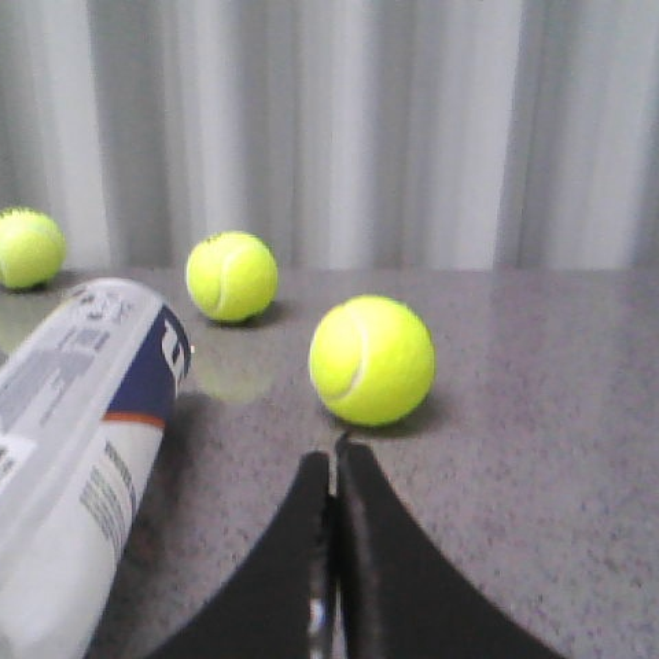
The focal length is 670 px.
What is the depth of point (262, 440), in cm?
34.8
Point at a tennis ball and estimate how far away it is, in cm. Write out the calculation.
Location: (371, 356)
Edges: (372, 295), (372, 424)
Span in pixels = 424 - 295 = 129 px
True span ≈ 6.7 cm
Distance from the camera = focal length * true span / span in pixels = 670 * 6.7 / 129 = 34.8 cm
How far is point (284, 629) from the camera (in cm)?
6.5
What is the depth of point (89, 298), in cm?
32.6
